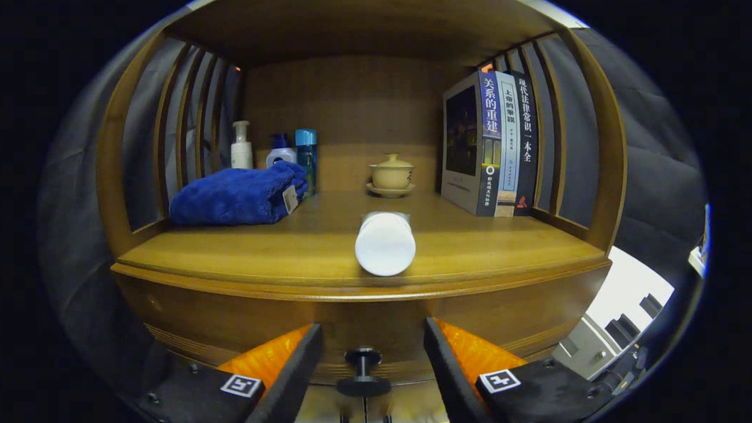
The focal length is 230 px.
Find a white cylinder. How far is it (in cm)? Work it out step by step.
Position in the image: (385, 242)
Opposite edges: (355, 244), (415, 244)
Size in the image = 415 - 355 = 60 px
Real size ≈ 3.6 cm
Depth = focal length * real size / size in the image = 230 * 3.6 / 60 = 13.8 cm
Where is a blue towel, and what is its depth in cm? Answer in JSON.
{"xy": [234, 198], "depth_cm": 23.6}
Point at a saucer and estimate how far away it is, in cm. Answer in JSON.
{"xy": [389, 192], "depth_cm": 40.6}
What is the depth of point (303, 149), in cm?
39.3
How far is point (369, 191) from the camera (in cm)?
47.3
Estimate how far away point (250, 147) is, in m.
0.41
